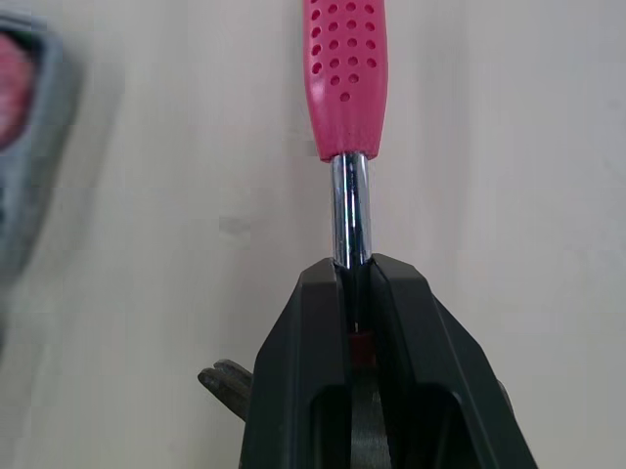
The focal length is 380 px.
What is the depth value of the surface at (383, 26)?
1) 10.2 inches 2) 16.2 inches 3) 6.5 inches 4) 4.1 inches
4
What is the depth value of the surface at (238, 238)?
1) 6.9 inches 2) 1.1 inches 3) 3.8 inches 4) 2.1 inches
1
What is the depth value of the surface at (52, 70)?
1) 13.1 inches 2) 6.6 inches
2
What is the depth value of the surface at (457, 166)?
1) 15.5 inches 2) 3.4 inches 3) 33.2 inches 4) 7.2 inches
4
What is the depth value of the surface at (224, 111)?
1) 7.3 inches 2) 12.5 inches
1
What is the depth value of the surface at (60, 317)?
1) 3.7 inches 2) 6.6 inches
2
